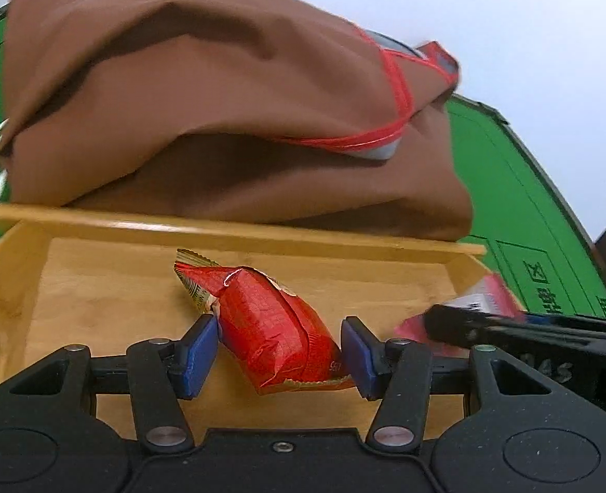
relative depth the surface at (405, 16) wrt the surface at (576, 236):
9.8 cm
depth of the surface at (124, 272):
20.9 cm
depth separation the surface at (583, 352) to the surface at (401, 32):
50.4 cm
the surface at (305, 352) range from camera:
13.7 cm
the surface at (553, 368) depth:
10.7 cm
